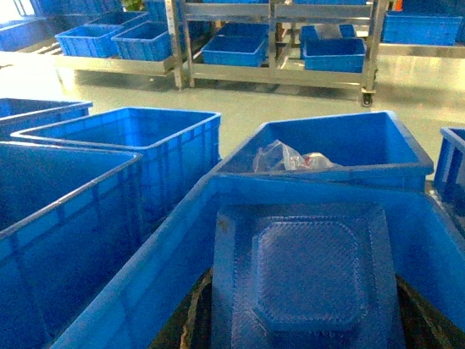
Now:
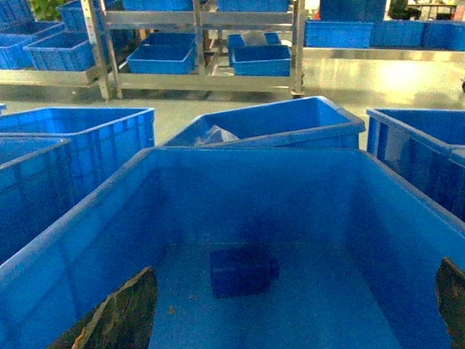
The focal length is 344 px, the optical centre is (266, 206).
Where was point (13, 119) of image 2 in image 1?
[97, 120]
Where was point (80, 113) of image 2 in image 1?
[153, 114]
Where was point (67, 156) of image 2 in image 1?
[138, 170]
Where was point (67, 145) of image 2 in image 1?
[138, 161]
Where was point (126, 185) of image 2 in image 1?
[186, 220]
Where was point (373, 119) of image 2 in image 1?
[446, 140]
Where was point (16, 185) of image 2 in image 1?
[93, 202]
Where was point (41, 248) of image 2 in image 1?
[106, 305]
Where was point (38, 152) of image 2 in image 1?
[113, 170]
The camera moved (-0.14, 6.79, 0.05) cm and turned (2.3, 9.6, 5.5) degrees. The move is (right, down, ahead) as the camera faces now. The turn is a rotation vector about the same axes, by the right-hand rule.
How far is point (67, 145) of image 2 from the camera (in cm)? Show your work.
Same point in image 1: (138, 161)
Lens distortion: small
Corrected for the turn = (138, 161) rotated by (-2.3, -9.6, -5.5) degrees = (65, 188)
Shift in y = 188 - 145 = 43 px
Pixels from centre = 188 - 206 = -18 px
Depth = (focal length * move down - pixels from centre * move ahead) / shift = (344 * 6.79 - (-18) * 0.05) / 43 = (2335.76 - (-0.9)) / 43 = 2336.66 / 43 = 54.3 cm
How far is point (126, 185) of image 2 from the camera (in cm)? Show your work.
Same point in image 1: (186, 220)
Lens distortion: small
Corrected for the turn = (186, 220) rotated by (-2.3, -9.6, -5.5) degrees = (124, 246)
Shift in y = 246 - 185 = 61 px
Pixels from centre = 246 - 206 = 40 px
Depth = (focal length * move down - pixels from centre * move ahead) / shift = (344 * 6.79 - 40 * 0.05) / 61 = (2335.76 - 2) / 61 = 2333.76 / 61 = 38.3 cm
